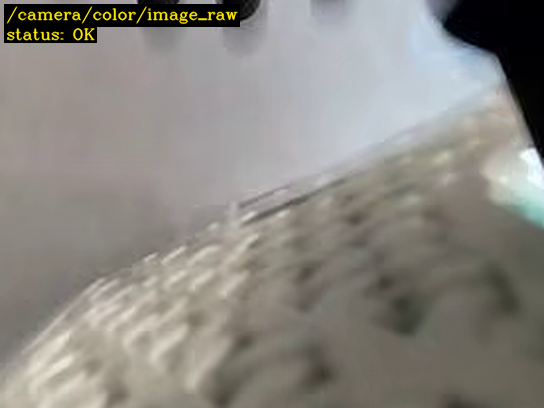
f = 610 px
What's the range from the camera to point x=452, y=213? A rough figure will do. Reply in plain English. The scene depth at point x=452, y=213 is 18 centimetres.
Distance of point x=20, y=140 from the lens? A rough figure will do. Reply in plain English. Point x=20, y=140 has a depth from the camera of 41 centimetres.
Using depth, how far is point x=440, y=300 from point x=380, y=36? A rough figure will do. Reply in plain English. Point x=440, y=300 and point x=380, y=36 are 32 centimetres apart.
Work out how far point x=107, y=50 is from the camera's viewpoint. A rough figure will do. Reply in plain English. The z-distance from the camera to point x=107, y=50 is 40 centimetres.
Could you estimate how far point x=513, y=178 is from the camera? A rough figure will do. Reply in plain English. The distance between the lens and point x=513, y=178 is 19 centimetres.
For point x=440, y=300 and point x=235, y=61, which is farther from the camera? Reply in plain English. Seen from the camera, of point x=440, y=300 and point x=235, y=61 the further one is point x=235, y=61.
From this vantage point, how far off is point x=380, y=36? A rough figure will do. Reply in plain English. Looking through the camera, point x=380, y=36 is about 42 centimetres away.
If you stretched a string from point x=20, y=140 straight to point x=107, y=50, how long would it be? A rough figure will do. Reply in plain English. The distance from point x=20, y=140 to point x=107, y=50 is 9 centimetres.
